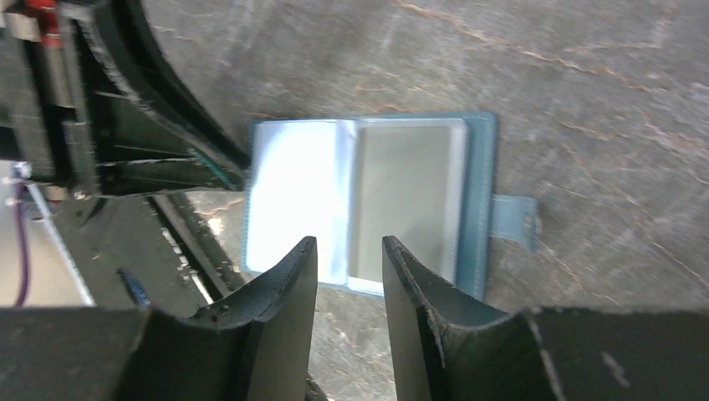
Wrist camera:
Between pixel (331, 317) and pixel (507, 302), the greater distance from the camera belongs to pixel (331, 317).
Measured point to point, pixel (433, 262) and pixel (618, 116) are 10.8 cm apart.
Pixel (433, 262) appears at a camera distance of 19.1 cm.
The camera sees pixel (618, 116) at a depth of 16.0 cm.
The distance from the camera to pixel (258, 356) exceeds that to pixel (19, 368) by 2.6 cm.
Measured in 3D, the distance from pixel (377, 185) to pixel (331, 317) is 8.8 cm.
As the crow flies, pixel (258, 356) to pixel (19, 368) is 3.1 cm.
